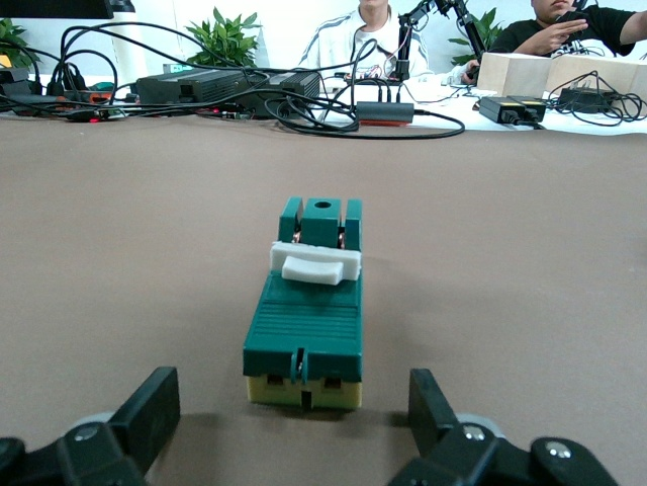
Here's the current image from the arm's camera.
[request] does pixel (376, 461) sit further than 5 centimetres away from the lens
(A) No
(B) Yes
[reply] (B)
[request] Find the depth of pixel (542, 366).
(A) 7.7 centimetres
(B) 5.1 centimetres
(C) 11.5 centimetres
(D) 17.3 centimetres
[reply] (D)
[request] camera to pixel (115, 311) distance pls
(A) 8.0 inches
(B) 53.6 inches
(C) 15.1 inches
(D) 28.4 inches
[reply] (A)
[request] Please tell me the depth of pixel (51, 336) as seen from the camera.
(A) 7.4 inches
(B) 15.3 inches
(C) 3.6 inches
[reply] (A)
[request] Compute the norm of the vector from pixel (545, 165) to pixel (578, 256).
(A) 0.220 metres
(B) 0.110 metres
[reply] (A)
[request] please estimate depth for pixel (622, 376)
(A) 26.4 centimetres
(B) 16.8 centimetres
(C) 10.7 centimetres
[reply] (B)
